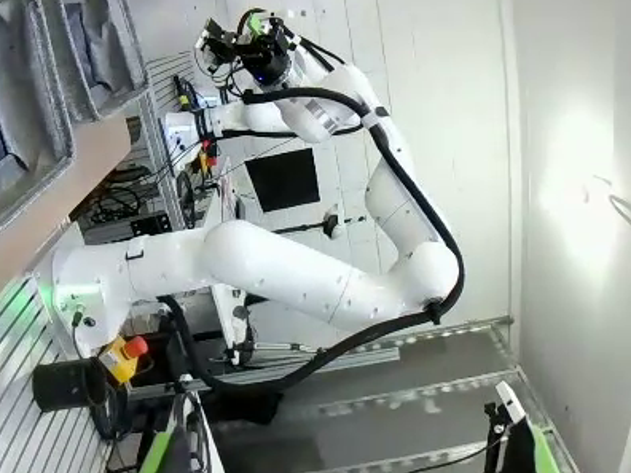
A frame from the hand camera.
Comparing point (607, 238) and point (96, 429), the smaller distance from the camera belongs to point (96, 429).
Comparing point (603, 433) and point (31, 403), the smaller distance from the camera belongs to point (31, 403).
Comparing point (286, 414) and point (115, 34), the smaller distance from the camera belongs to point (115, 34).
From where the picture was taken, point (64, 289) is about 94.9 centimeters away.
